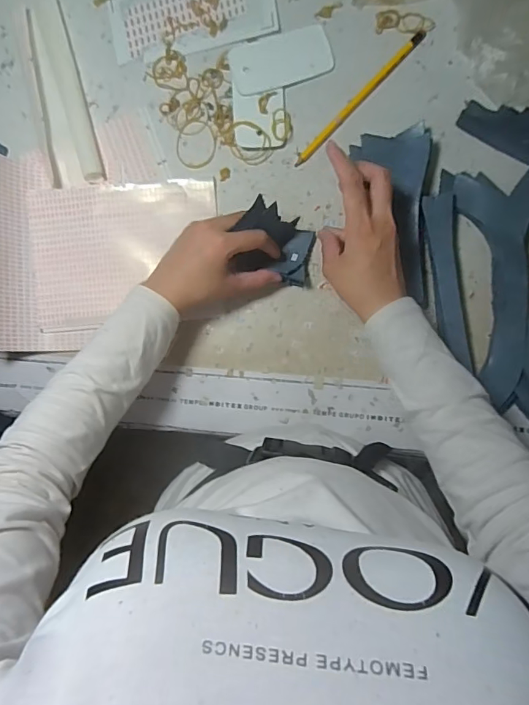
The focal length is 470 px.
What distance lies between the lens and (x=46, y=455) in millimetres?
358

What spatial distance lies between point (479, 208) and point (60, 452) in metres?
0.452

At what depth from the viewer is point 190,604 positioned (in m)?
0.189

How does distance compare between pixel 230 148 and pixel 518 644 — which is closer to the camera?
pixel 518 644

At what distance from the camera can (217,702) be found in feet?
0.521

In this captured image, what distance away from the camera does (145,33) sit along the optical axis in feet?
1.678

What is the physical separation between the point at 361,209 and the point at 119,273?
0.877 feet

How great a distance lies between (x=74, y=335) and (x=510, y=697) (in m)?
0.473

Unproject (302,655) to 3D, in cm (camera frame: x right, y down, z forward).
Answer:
(1.4, 11.4, 17.3)

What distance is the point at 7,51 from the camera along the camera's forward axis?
20.31 inches

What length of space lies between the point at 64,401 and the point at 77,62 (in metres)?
0.386

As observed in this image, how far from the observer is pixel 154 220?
20.08 inches

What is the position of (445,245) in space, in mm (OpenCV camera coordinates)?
(177, -105, 482)

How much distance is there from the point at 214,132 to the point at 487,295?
330 mm

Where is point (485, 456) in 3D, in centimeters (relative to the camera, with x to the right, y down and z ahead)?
(16.7, 8.0, 36.9)

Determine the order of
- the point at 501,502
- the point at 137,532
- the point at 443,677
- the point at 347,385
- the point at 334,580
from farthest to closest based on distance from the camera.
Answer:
the point at 347,385 → the point at 501,502 → the point at 137,532 → the point at 334,580 → the point at 443,677

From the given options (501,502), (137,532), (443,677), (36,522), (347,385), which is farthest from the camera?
(347,385)

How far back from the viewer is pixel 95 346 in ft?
1.327

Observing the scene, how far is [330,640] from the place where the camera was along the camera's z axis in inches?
7.05

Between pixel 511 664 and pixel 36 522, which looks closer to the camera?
pixel 511 664

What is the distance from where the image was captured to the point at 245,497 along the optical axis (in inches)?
12.39

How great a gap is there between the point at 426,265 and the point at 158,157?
30.4 cm
